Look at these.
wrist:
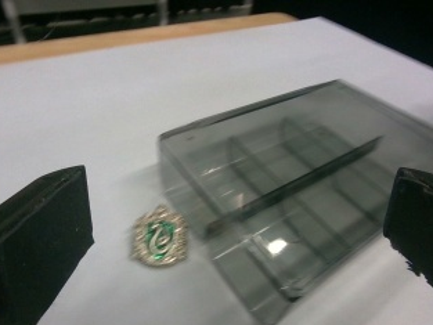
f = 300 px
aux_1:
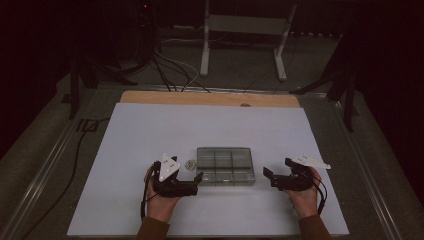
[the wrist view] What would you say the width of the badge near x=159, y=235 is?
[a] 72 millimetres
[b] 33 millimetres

[b]

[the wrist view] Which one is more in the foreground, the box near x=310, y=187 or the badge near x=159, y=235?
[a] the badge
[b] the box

[a]

